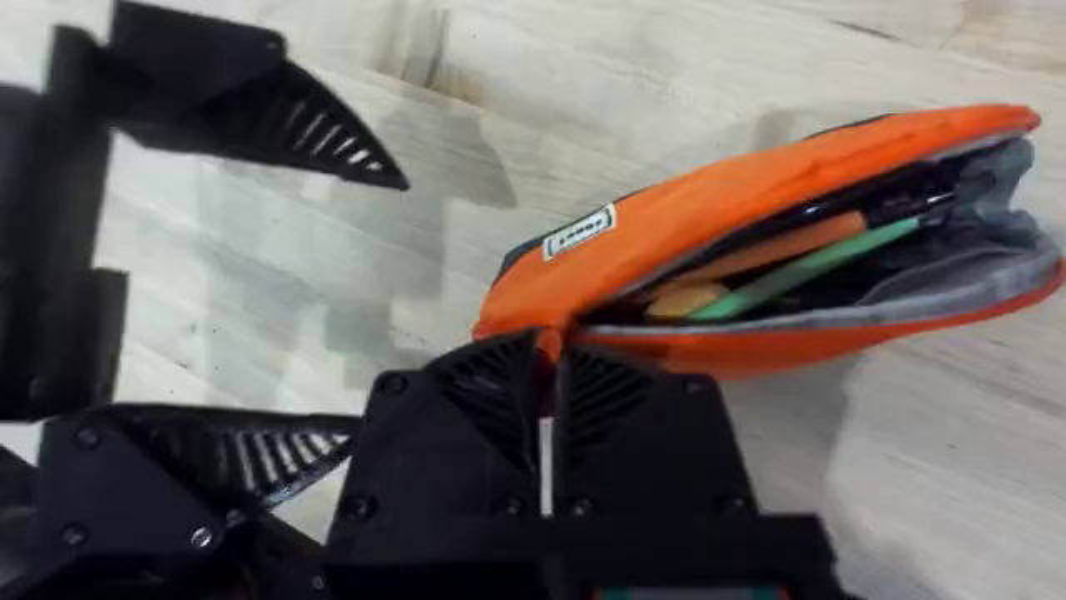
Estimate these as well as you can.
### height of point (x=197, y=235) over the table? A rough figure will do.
Its height is 0 centimeters.

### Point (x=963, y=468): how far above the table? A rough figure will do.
It's 0 centimeters up.

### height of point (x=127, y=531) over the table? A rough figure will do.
Its height is 18 centimeters.

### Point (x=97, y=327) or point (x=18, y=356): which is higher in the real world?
It's point (x=18, y=356).

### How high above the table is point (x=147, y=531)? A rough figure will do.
Its height is 18 centimeters.

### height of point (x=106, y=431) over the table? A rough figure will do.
It's 18 centimeters up.

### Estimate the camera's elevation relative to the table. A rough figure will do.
The camera is at 32 centimeters.

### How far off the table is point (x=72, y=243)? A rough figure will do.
Its height is 19 centimeters.

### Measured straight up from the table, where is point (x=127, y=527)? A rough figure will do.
It's 18 centimeters up.

